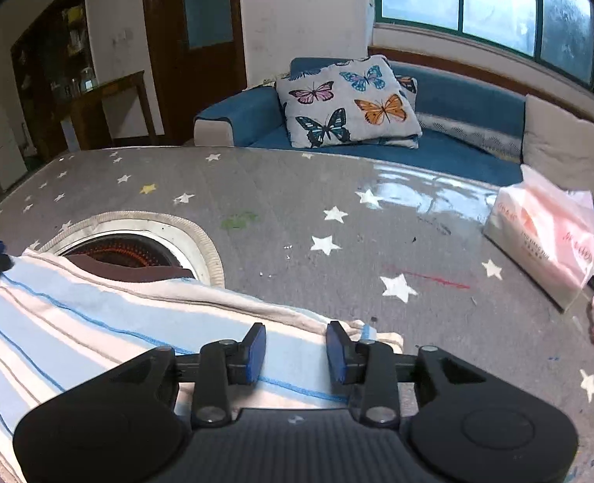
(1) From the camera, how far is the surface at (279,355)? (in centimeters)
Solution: 16
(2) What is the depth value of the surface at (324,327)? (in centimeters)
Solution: 16
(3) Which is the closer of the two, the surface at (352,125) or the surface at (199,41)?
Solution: surface at (352,125)
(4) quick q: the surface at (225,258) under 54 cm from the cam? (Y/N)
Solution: Y
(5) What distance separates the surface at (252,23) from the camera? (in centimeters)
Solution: 147
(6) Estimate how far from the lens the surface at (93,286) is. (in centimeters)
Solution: 21
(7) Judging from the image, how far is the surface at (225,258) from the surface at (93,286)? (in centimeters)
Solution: 13
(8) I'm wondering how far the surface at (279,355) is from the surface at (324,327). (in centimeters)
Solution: 3
